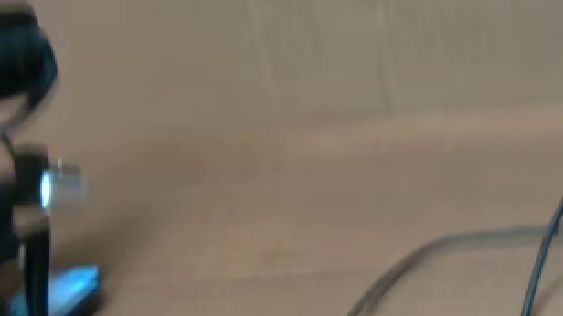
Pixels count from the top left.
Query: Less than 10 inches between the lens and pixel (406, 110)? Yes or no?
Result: No
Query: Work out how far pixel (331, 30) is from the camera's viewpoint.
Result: About 24.7 inches
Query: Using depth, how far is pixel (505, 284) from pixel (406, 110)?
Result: About 12.0 inches
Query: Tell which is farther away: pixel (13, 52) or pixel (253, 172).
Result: Pixel (253, 172)
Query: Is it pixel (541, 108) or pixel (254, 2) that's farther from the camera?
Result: Pixel (254, 2)
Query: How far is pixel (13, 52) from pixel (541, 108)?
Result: About 17.8 inches
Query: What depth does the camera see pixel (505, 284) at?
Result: About 14.1 inches
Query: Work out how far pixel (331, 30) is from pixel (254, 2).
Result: About 3.6 inches
